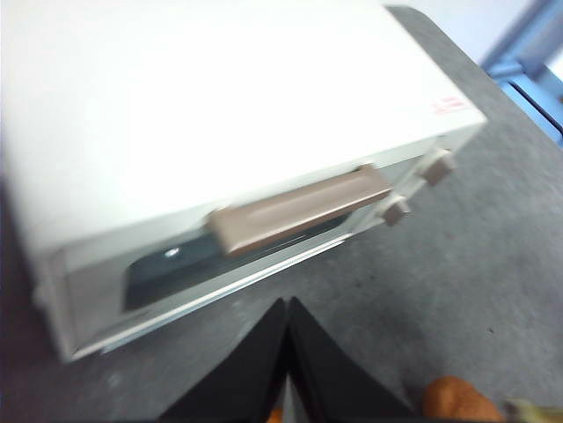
Estimate how far from the lens pixel (280, 209) is.
0.24 m
Is pixel (216, 46) nearer to the point the photo was taken from than pixel (108, 168)?
no
In this image, which is closer: pixel (325, 91) or pixel (454, 100)?
pixel (325, 91)
Tell me the distance between the camera and pixel (332, 203).
0.26 m
Can you tell how far pixel (220, 44) is from the camera?
0.28 m
